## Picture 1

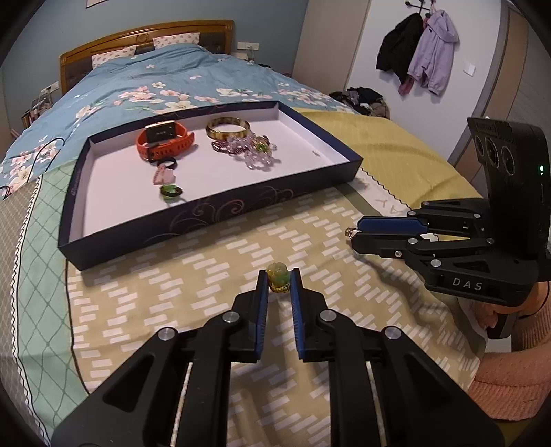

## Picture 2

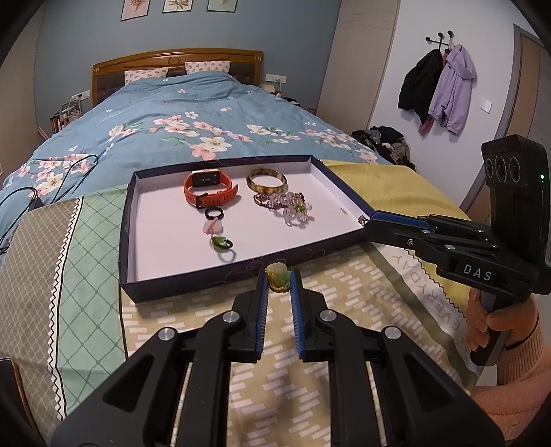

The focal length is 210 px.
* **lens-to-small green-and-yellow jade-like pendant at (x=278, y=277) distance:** 5.0 inches
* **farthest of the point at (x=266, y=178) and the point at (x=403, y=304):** the point at (x=266, y=178)
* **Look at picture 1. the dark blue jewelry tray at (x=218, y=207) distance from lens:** 6.0 inches
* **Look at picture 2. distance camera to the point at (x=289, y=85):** 85.2 inches
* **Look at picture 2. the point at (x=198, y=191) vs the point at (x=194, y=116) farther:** the point at (x=194, y=116)
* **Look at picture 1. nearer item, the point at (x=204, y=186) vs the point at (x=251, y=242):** the point at (x=251, y=242)
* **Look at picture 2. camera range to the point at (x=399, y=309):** 7.5 inches
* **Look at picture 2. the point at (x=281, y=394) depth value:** 4.7 inches
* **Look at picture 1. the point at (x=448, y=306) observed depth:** 5.6 inches
